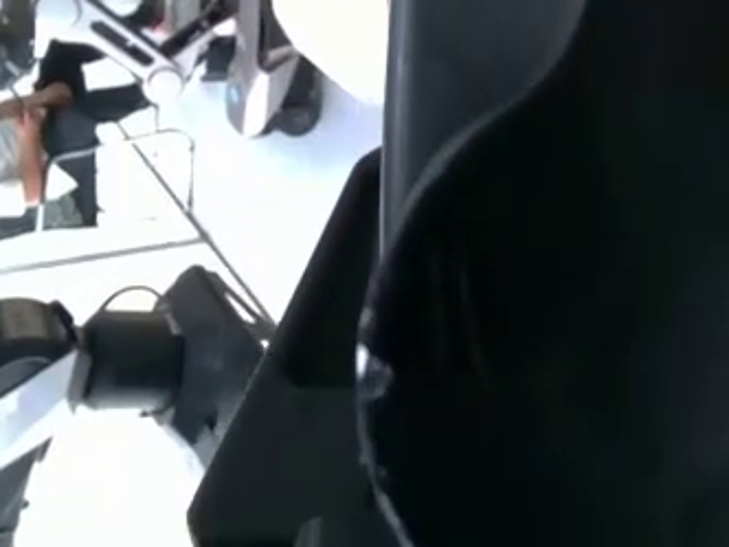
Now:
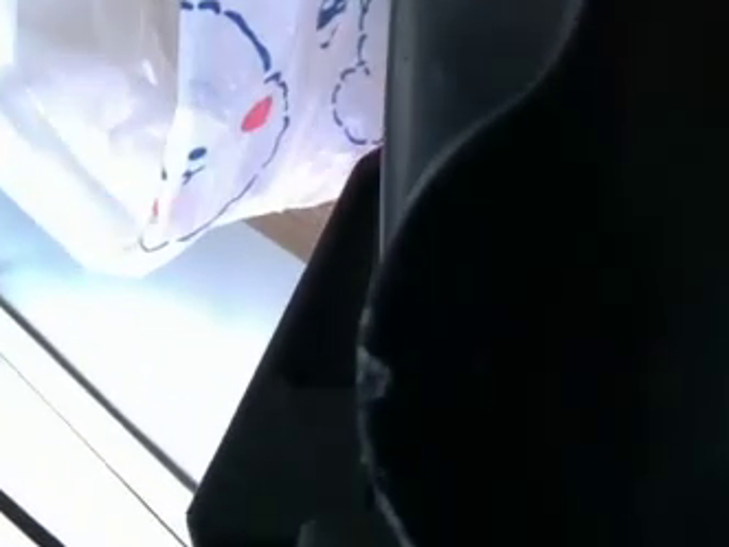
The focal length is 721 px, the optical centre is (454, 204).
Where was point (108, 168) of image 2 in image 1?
[376, 49]
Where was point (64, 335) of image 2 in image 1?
[275, 294]
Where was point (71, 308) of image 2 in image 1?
[282, 272]
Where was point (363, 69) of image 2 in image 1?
out of view
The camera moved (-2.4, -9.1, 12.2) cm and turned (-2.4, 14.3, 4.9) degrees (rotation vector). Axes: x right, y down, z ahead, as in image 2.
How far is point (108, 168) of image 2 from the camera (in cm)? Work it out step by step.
Same point in image 1: (376, 49)
Lens distortion: small
Without the rotation = (376, 49) rotated by (2.4, -14.3, -4.9) degrees = (167, 22)
Shift in y = 22 − 168 = -146 px
Pixels from centre = 22 − 204 = -182 px
Depth = (focal length × move down − pixels from centre × move ahead) ÷ shift = (721 × (-9.1) − (-182) × 12.2) ÷ (-146) = (-6561.1 − (-2220.4)) ÷ (-146) = -4340.7 ÷ (-146) = 29.7 cm
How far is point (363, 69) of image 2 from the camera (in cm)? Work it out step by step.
Same point in image 1: out of view, so can't triangulate
Depth by eye ≈ 25.8 cm
